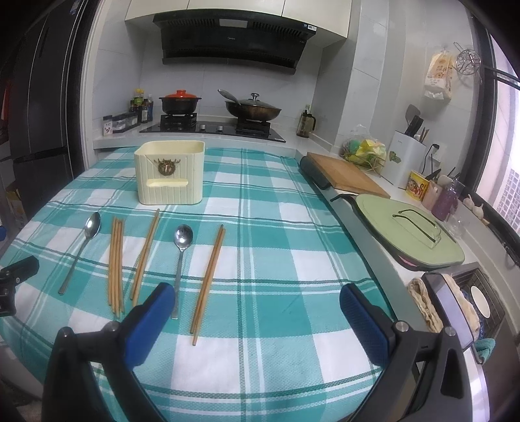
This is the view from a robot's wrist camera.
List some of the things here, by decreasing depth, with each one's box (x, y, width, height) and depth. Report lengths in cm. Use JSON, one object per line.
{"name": "yellow paper cup", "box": [406, 171, 23, 30], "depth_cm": 62.8}
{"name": "wooden cutting board", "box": [307, 153, 83, 45], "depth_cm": 56.8}
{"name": "cream utensil holder box", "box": [134, 140, 71, 65], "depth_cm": 38.0}
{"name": "green electric griddle", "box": [349, 194, 116, 77], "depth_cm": 35.0}
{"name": "metal spoon", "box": [171, 224, 22, 95], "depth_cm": 33.0}
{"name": "metal spoon", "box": [58, 212, 43, 83], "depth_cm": 30.1}
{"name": "wooden chopstick", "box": [192, 226, 33, 120], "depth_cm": 29.7}
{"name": "wooden chopstick", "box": [132, 209, 28, 97], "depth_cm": 27.1}

